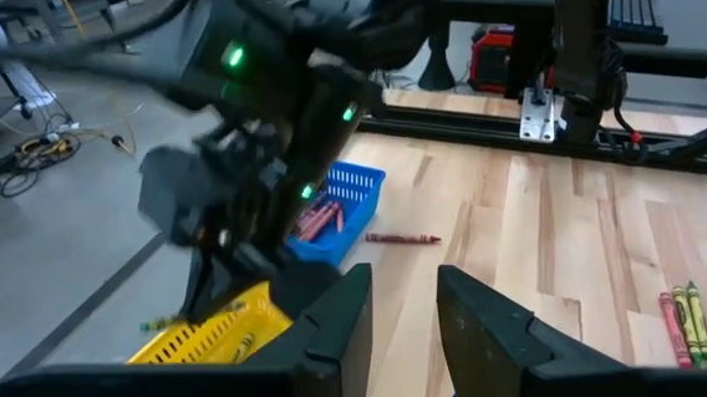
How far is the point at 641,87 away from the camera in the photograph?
2524mm

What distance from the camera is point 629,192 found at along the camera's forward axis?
0.530 m

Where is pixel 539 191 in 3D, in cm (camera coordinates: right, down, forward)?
(25.8, -1.0, 54.9)

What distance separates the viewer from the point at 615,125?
2.109ft

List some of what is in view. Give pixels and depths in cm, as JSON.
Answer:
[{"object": "blue bin", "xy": [335, 208], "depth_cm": 53.3}]

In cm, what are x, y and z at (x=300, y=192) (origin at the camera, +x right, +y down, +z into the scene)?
(-3.5, -0.4, 27.0)

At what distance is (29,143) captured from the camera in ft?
8.352

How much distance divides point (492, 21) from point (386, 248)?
2.057 ft

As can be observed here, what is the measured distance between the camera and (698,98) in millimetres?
2365

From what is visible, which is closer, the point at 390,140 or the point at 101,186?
the point at 390,140

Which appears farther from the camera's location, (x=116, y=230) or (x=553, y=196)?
(x=116, y=230)

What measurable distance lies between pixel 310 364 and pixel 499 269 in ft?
1.404

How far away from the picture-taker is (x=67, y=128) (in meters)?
2.687

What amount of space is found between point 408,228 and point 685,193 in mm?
377

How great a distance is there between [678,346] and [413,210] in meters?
0.311

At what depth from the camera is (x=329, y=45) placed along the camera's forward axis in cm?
22.9

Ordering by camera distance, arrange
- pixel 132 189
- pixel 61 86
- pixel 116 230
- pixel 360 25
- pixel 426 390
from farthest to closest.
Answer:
1. pixel 61 86
2. pixel 132 189
3. pixel 116 230
4. pixel 426 390
5. pixel 360 25

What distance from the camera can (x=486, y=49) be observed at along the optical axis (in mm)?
2428
